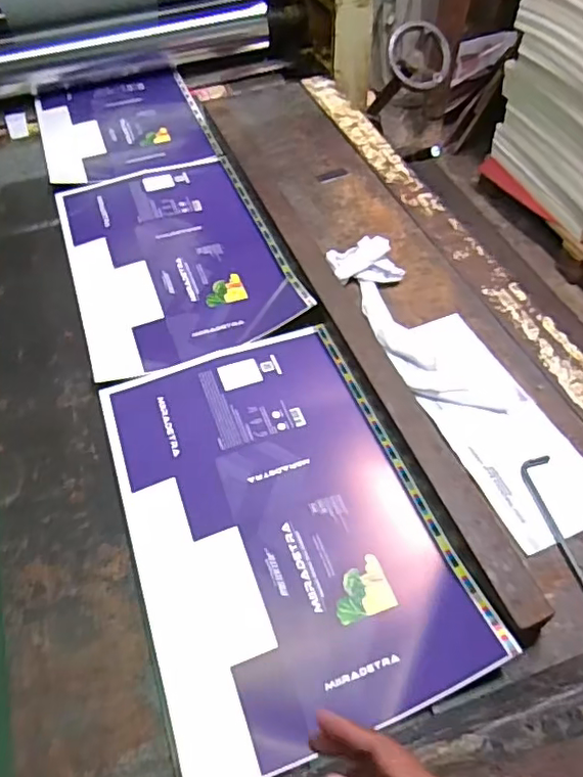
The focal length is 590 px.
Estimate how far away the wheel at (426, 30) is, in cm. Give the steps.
Edges: (419, 21), (419, 91)
True span ~ 13.2 cm
Apparent span = 91 - 21 = 70 px
Distance from the camera = focal length * true span / apparent span = 590 * 13.2 / 70 = 111.3 cm
